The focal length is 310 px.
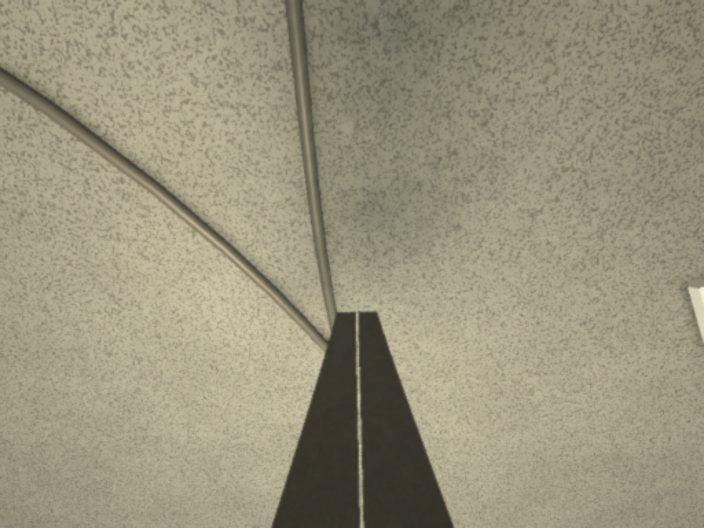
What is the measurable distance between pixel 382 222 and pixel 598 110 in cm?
9.6

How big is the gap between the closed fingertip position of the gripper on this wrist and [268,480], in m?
0.25

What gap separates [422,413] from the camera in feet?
0.73

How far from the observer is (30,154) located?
0.13 m

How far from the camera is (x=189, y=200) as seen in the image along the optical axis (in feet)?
0.47

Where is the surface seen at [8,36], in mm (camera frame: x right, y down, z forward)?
(-125, -83, 113)

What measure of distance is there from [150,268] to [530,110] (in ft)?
0.63

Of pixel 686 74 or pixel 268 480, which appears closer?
pixel 686 74

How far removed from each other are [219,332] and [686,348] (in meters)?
0.28

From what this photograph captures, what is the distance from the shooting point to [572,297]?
0.558 feet

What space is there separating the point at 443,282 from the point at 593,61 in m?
0.11

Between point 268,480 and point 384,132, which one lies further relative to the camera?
point 268,480

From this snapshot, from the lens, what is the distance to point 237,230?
15.1 centimetres

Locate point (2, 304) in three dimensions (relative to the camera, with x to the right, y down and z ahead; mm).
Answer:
(-198, 23, 176)

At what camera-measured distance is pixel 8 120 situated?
0.418ft

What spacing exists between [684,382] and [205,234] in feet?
1.01

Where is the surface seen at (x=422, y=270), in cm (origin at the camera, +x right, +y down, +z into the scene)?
(3.7, 0.3, 16.2)

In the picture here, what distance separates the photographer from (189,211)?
0.468ft

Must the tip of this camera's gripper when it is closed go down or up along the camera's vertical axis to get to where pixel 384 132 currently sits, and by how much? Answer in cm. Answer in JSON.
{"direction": "up", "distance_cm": 7.3}

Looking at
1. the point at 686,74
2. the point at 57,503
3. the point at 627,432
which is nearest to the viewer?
the point at 686,74

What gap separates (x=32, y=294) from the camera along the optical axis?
17.2cm

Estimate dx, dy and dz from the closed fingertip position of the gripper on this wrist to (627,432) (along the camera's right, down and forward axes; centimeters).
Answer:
(20.4, 10.7, 12.3)

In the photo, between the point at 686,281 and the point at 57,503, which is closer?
the point at 686,281

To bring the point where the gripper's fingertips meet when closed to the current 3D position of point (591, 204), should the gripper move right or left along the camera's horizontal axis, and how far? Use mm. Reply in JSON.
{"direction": "right", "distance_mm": 109}

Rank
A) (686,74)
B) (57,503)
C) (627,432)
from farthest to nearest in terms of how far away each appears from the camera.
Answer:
(57,503) > (627,432) > (686,74)

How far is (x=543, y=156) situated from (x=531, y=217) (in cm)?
2.8

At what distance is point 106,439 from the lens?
0.24 metres
